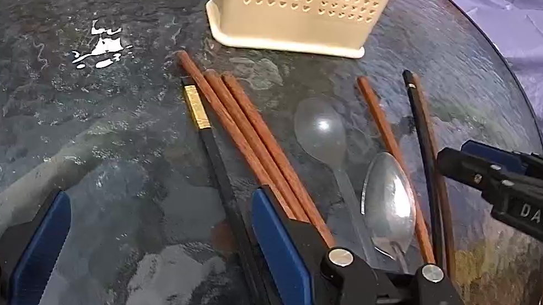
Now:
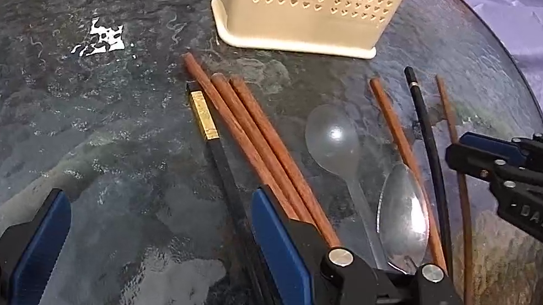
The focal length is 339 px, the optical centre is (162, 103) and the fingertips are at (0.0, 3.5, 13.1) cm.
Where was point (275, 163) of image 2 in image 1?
[264, 151]
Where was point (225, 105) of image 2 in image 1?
[217, 99]
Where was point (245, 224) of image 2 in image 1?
[234, 208]
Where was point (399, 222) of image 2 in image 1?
[383, 208]
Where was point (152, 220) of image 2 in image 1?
[147, 203]
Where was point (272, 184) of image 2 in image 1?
[262, 172]
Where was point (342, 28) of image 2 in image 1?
[329, 29]
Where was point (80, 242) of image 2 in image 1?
[80, 221]
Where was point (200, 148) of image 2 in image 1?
[193, 138]
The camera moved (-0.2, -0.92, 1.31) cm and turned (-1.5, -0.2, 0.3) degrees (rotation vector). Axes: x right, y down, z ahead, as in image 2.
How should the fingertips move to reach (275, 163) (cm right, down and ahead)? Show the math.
In image 1: (264, 151)
Lens distortion: small
With the camera's turn undone = (264, 151) rotated by (1.5, 0.2, -0.3) degrees = (265, 141)
Disparity in y = 141 - 163 = -22 px
Pixels from centre = 141 - 103 = 38 px
Depth = (focal length · move down - pixels from centre · move ahead) / disparity = (339 · (-0.92) - 38 · 1.31) / (-22) = (-311.88 - 49.78) / (-22) = -361.66 / (-22) = 16.4 cm
Right of the camera ≈ 5.8 cm
Down from the camera ≈ 3.1 cm
Offset = (right, down, depth) - fingertips = (5.8, 3.1, 16.4) - (0.0, 3.5, 13.1) = (5.8, -0.4, 3.3) cm
If I closed now, would that point be between the fingertips? no
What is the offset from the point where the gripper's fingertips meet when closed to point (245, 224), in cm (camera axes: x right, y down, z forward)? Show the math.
In image 1: (234, 208)
Lens distortion: too large to triangulate
Estimated depth ≈ 14.7 cm
Right of the camera ≈ 3.8 cm
Down from the camera ≈ 5.6 cm
Offset = (right, down, depth) - fingertips = (3.8, 5.6, 14.7) - (0.0, 3.5, 13.1) = (3.8, 2.1, 1.6) cm
If I closed now, would that point be between the fingertips? no
